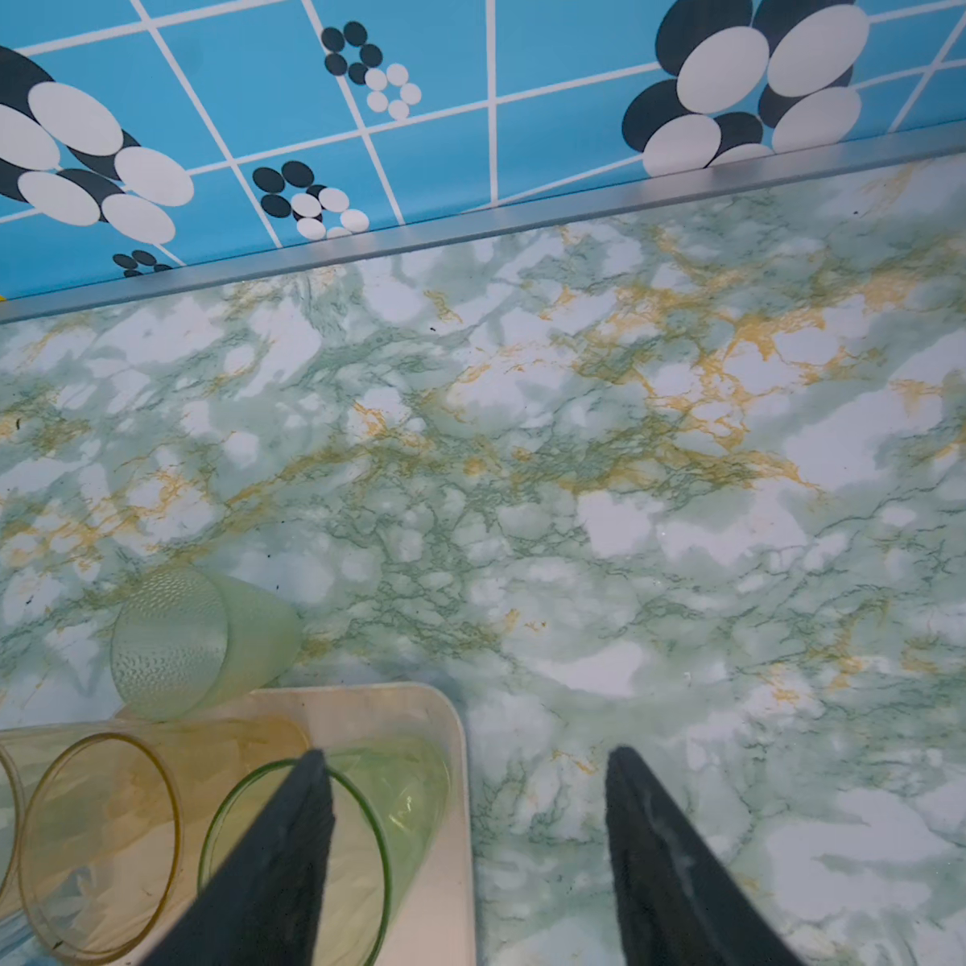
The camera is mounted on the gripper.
1. Which direction and how far sideways to align the fingertips with the pale green tumbler located at column 205, row 635 in centimetres? Round it. Don't use digits.
Thirteen centimetres to the left
2. how far is the pale green tumbler located at column 205, row 635 in front of gripper along the direction its pointing
(Unit: centimetres) Round it. Don't use digits.
Sixteen centimetres
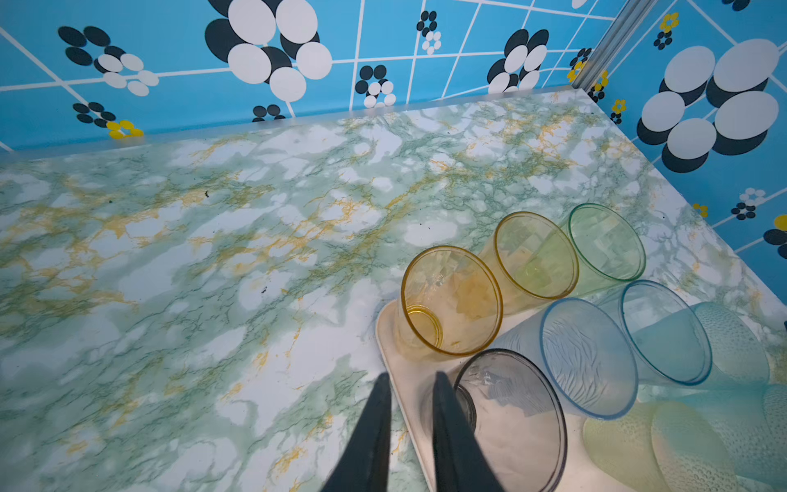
3. how far is the tray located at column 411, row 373 in front of gripper along the direction its pointing
(Unit: centimetres) Round it. Don't use digits.
Fifteen centimetres
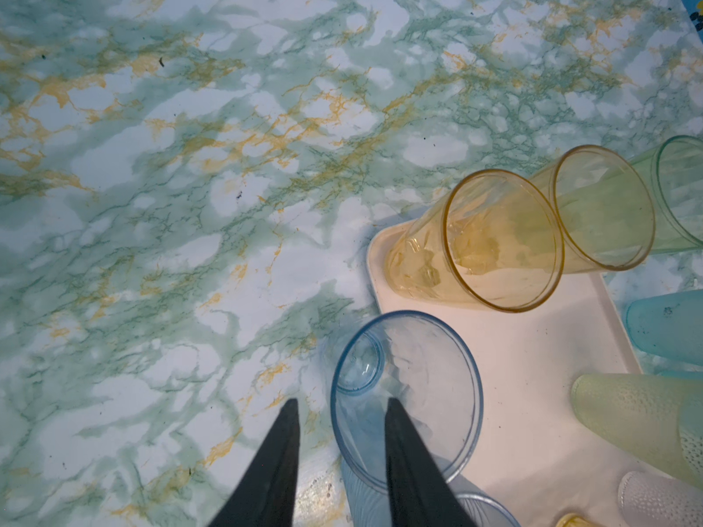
4. how far is the tray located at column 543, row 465 in front of gripper along the direction its pointing
(Unit: centimetres) Round it. Don't use digits.
Eleven centimetres
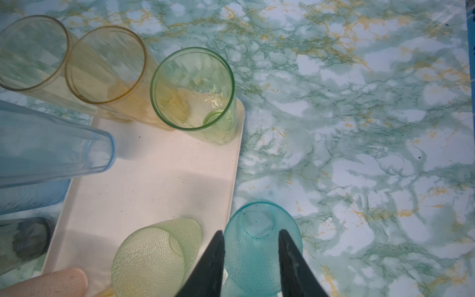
5. how far is the tray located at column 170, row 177 in front of gripper along the direction its pointing
(Unit: centimetres) Round it. Don't use digits.
Seventeen centimetres
